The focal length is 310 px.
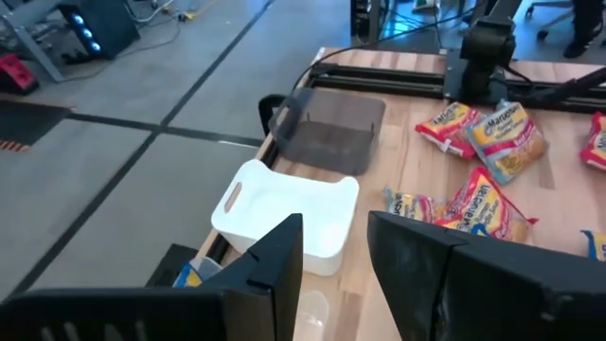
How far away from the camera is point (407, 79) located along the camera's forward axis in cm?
73.9

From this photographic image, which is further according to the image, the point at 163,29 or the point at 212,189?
the point at 163,29

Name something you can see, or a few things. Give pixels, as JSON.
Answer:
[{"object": "white bin", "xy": [284, 208]}]

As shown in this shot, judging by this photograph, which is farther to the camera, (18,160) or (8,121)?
(8,121)

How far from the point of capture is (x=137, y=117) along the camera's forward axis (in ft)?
7.09

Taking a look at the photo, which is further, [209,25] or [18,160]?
[209,25]

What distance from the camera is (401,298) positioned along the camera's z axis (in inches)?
3.09

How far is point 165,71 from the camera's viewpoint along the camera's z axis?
2591 mm

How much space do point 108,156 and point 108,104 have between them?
2.138 ft

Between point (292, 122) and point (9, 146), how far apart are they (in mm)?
2445

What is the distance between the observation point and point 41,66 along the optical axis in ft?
8.61

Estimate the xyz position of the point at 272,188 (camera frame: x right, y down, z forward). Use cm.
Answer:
(-5.9, 2.8, 54.2)

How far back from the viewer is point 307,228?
0.50m

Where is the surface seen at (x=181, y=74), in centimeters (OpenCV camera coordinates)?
(-103.5, -82.1, 253.8)

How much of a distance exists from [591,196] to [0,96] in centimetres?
374.1

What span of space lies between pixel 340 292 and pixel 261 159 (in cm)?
29.5

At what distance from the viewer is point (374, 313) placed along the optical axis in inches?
16.27

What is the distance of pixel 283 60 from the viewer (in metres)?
2.52
